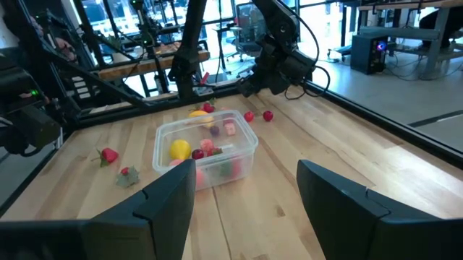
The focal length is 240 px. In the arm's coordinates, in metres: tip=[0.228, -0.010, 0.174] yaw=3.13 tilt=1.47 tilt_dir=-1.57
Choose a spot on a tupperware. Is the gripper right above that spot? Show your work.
Tupperware: pixel (206, 148)
Going straight down, the gripper lands: below the picture
Offset right in the picture ≈ -0.077 m
Offset up in the picture ≈ 0.283 m
Picture right, in the arm's axes = (cos(yaw), sin(yaw)) = (cos(3.13), sin(3.13)) = (-1.000, 0.012)
Picture up, in the arm's axes = (-sin(yaw), cos(yaw)) = (-0.012, -1.000)
Move = offset right × picture right + offset up × picture up = -0.077 × (-1.000, 0.012) + 0.283 × (-0.012, -1.000) = (0.074, -0.284) m
New position = tip + move = (0.228, -0.010) + (0.074, -0.284) = (0.302, -0.294) m
Distance to move = √(0.074² + (-0.284)²) = 0.293 m
Lined up (within 0.02 m)? 0.293 ≥ 0.02, so no
